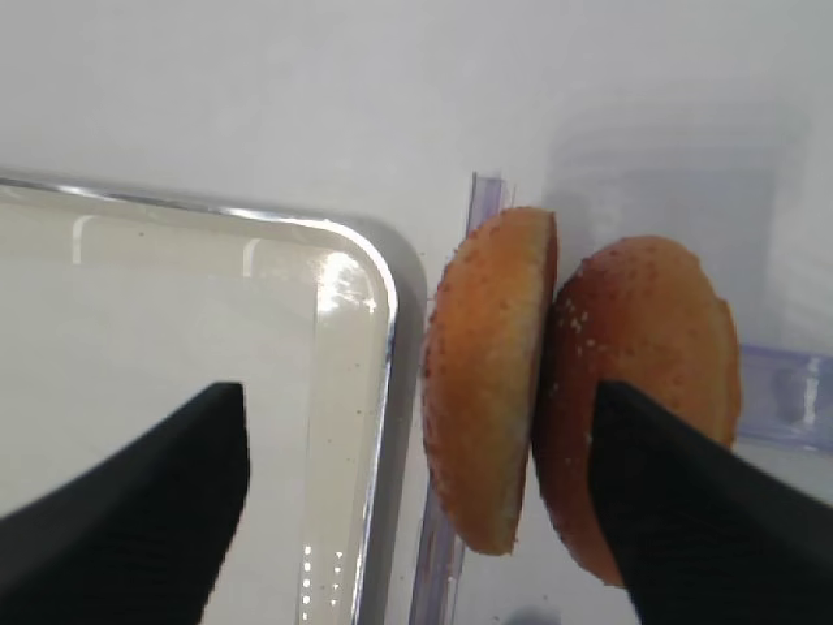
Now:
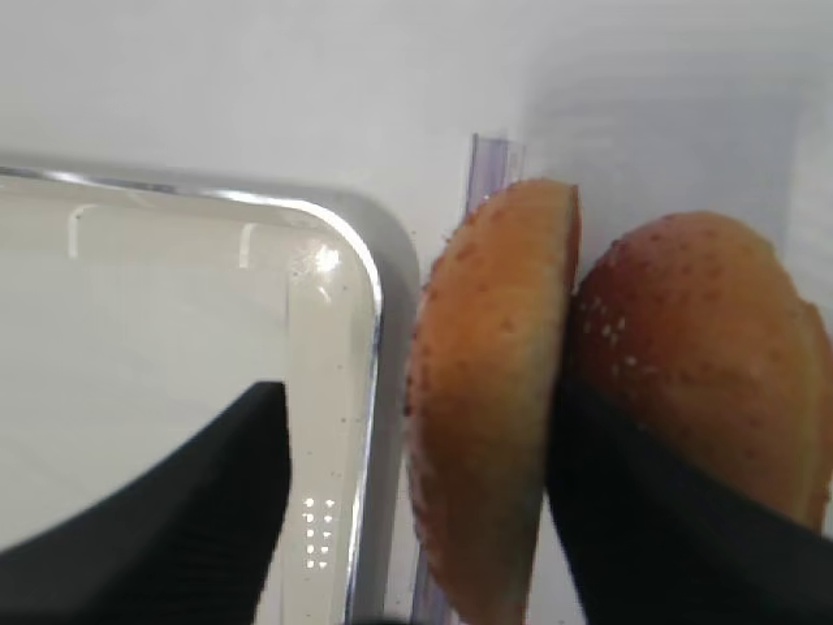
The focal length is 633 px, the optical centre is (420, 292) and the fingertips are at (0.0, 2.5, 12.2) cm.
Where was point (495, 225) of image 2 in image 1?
[492, 237]
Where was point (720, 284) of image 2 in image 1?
[655, 284]
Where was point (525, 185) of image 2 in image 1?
[514, 210]
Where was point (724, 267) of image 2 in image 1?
[659, 272]
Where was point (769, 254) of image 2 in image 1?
[695, 264]
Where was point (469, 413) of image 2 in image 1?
[475, 368]
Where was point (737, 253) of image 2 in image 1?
[669, 262]
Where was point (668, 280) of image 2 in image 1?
[619, 283]
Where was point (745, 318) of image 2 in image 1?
[671, 307]
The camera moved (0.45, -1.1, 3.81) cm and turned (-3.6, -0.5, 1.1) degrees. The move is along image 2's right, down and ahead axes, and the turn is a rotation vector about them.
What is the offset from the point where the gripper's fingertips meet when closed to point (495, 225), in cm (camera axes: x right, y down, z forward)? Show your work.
In image 1: (492, 237)
Lens distortion: small
With the camera's turn undone = (492, 237) rotated by (3.6, 0.5, -1.1) degrees = (497, 195)
Parallax in y = 195 - 225 = -30 px
Pixels from centre = 195 - 292 = -97 px
Depth = (focal length * move down - pixels from centre * move ahead) / parallax = (633 * (-1.1) - (-97) * 3.81) / (-30) = (-696.3 - (-369.57)) / (-30) = -326.73 / (-30) = 10.9 cm
Right of the camera = (x - centre x) * depth / focal length = (495 - 420) * 10.9 / 633 = 1.3 cm
Down from the camera = (y - centre y) * depth / focal length = (225 - 292) * 10.9 / 633 = -1.2 cm
From the fingertips = (right, down, depth) - fingertips = (1.3, -1.2, 10.9) - (0.0, 2.5, 12.2) = (1.3, -3.7, -1.3) cm
Is that point where the fingertips would close? no
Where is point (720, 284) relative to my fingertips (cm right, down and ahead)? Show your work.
In image 1: (655, 284)
Lens distortion: small
With the camera's turn undone = (655, 284) rotated by (3.6, 0.5, -1.1) degrees = (661, 239)
Parallax in x = 661 - 720 = -59 px
Pixels from centre = 661 - 420 = 241 px
Depth = (focal length * move right - pixels from centre * move ahead) / parallax = (633 * 0.45 - 241 * 3.81) / (-59) = (284.85 - 918.21) / (-59) = -633.36 / (-59) = 10.7 cm
Right of the camera = (x - centre x) * depth / focal length = (720 - 420) * 10.7 / 633 = 5.1 cm
Down from the camera = (y - centre y) * depth / focal length = (284 - 292) * 10.7 / 633 = -0.1 cm
From the fingertips = (right, down, depth) - fingertips = (5.1, -0.1, 10.7) - (0.0, 2.5, 12.2) = (5.1, -2.6, -1.5) cm
Is that point where the fingertips would close? no
